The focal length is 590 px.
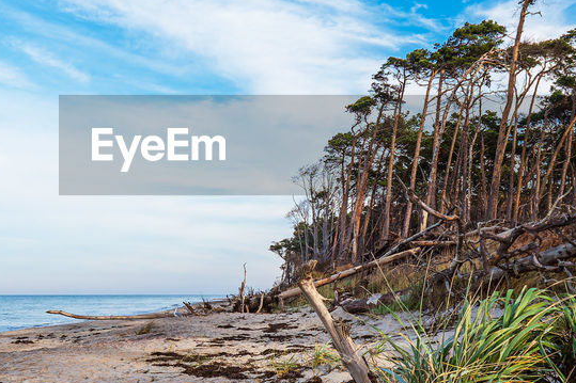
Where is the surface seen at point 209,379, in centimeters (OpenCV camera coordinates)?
(-98, 229, 749)

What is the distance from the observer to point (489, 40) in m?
24.4

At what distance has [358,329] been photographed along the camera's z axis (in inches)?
421

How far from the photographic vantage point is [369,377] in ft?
11.2

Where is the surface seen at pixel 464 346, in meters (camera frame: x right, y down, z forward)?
(0.87, 0.76, 3.07)

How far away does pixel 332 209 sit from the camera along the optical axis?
150 ft

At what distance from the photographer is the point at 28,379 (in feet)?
26.2

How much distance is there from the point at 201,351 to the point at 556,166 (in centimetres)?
3129

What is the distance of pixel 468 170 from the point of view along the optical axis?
25.6 metres

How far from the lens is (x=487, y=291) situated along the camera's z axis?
28.2ft

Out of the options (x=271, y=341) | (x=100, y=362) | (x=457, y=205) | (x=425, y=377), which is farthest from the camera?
(x=271, y=341)

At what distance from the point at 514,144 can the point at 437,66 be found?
16.4ft

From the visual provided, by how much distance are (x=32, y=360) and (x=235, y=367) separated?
3.83 meters

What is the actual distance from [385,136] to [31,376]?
92.4 feet

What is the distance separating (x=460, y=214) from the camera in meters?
7.43

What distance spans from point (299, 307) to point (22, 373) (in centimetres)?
1093

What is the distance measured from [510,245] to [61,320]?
1768 inches

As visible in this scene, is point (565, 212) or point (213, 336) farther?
point (213, 336)

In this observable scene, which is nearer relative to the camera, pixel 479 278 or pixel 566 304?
pixel 566 304

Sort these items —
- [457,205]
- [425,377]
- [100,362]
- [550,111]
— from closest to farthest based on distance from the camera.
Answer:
[425,377]
[457,205]
[100,362]
[550,111]

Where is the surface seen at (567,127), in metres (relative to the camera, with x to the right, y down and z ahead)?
(13.56, -3.20, 29.39)

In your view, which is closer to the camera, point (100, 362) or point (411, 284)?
point (100, 362)

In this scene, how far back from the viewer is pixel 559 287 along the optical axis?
8.19 metres
